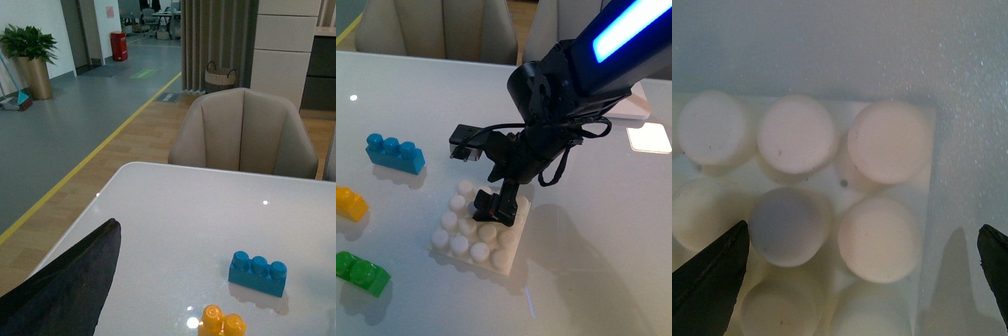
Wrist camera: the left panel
vertical offset, wrist-cam image, gripper line to the yellow block at column 221, row 323
(Unit: cm) A rough figure will do.
Answer: down 30cm
How much further along its pointing direction must the tool tip go to reach the level of the yellow block at column 221, row 323 (cm)? A rough figure will do.
Answer: around 15cm
